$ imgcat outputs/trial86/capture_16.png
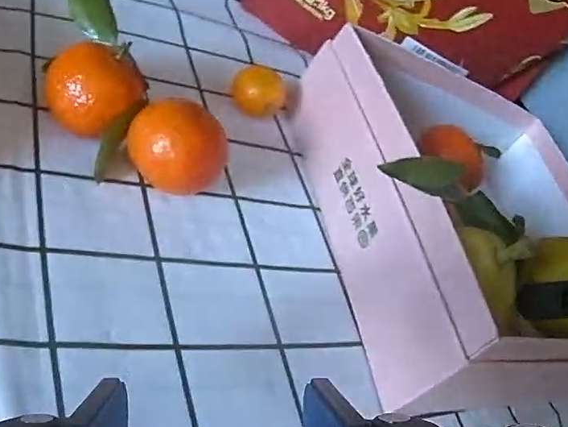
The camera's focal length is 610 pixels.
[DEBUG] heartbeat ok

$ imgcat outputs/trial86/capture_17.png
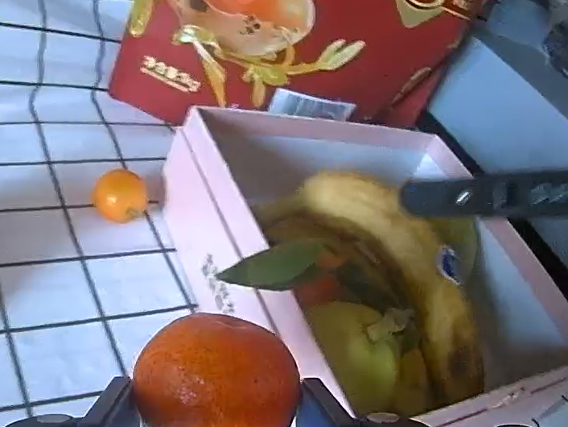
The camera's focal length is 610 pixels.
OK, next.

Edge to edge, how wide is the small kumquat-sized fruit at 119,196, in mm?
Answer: around 33 millimetres
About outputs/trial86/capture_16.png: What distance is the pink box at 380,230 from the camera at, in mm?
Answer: around 266 millimetres
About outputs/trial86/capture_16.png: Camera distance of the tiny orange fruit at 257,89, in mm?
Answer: around 317 millimetres
